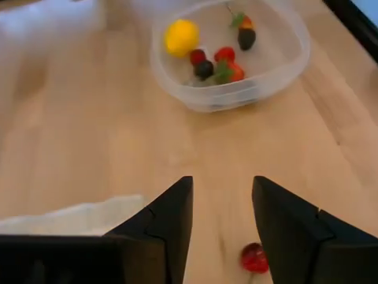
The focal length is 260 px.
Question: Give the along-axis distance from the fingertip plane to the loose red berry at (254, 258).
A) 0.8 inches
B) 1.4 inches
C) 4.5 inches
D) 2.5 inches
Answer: D) 2.5 inches

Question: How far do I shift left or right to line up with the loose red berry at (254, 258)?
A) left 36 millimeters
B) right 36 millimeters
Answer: B) right 36 millimeters

